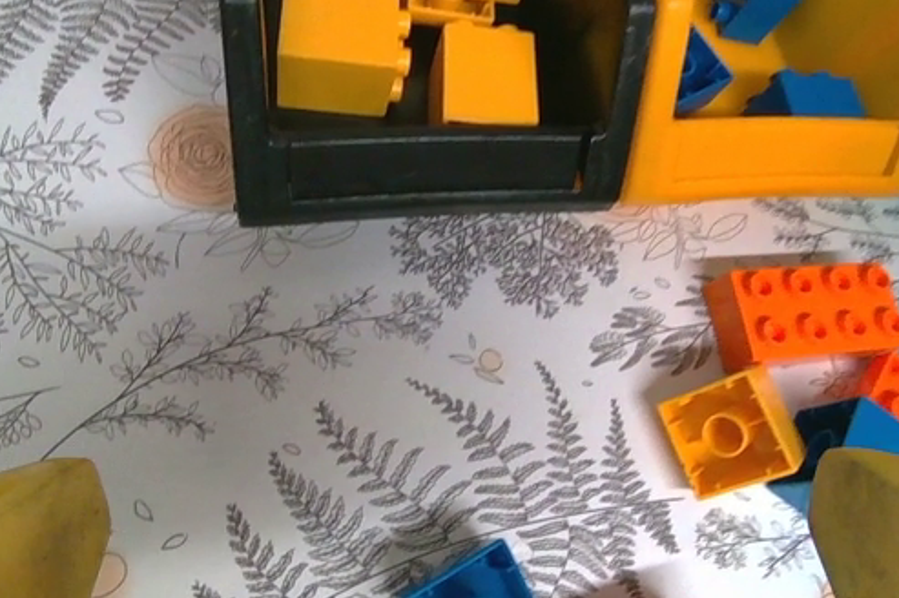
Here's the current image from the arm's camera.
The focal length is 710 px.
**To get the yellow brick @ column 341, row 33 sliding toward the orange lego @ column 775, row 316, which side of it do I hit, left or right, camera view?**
Left

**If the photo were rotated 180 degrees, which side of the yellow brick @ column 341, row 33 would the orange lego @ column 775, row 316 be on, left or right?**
Left

